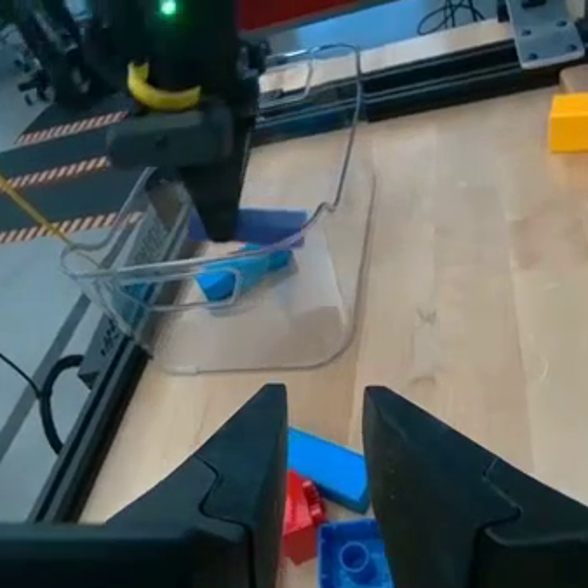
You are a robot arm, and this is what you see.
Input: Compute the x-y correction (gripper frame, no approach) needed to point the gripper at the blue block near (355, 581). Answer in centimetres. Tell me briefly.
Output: It's 2.4 centimeters to the right and 13.6 centimeters down.
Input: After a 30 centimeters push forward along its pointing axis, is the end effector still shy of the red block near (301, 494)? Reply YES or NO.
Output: NO.
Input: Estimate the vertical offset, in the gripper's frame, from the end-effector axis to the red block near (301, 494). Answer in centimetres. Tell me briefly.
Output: It's 11.8 centimeters down.
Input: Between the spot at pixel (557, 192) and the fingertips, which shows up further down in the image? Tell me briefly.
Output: The fingertips are further down in the image.
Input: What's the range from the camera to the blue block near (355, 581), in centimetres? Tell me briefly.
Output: Its depth is about 24.5 centimeters.
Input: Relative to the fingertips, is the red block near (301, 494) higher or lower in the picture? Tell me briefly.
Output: In the picture, the red block near (301, 494) appears lower than the fingertips.
